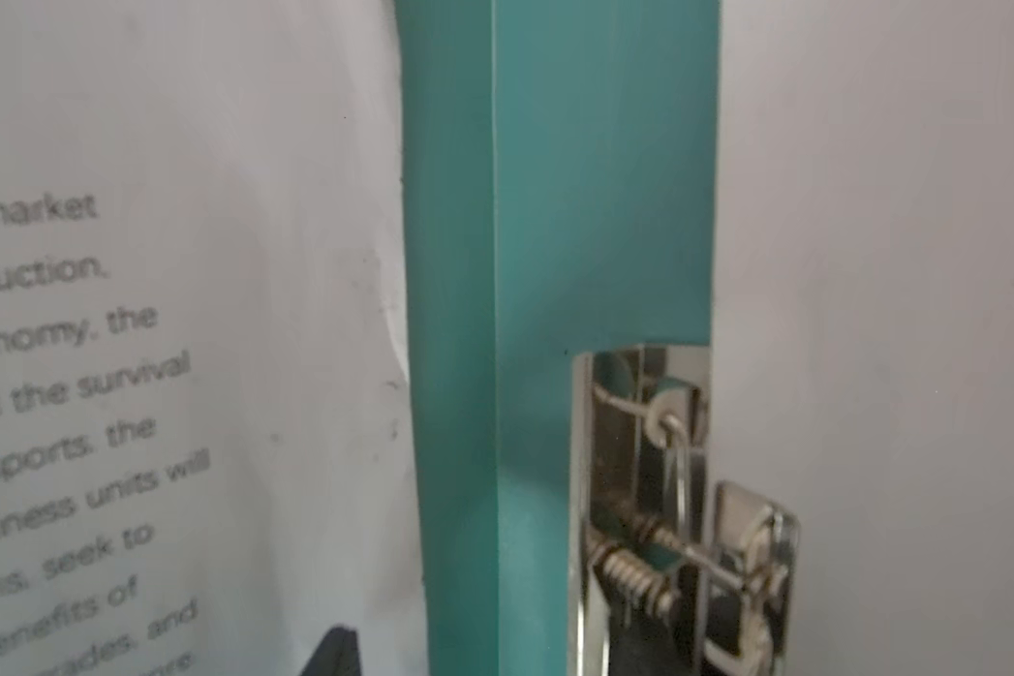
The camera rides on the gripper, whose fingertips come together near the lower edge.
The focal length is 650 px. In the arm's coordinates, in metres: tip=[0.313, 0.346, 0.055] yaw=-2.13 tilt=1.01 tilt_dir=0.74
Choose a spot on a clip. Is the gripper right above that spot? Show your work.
Clip: at (686, 526)
Where the gripper would land: (571, 605)
Offset right in the picture: about 0.014 m
Offset up in the picture: about 0.018 m
Picture right, in the arm's axes = (cos(yaw), sin(yaw)) = (cos(-2.13), sin(-2.13)) = (-0.531, -0.848)
Picture up, in the arm's axes = (-sin(yaw), cos(yaw)) = (0.848, -0.531)
Move = offset right * picture right + offset up * picture up = 0.014 * (-0.531, -0.848) + 0.018 * (0.848, -0.531) = (0.008, -0.021) m
New position = tip + move = (0.313, 0.346) + (0.008, -0.021) = (0.321, 0.325) m
Length of the move = sqrt(0.008^2 + (-0.021)^2) = 0.022 m
Lined up (within 0.02 m)? 0.022 >= 0.02, so no
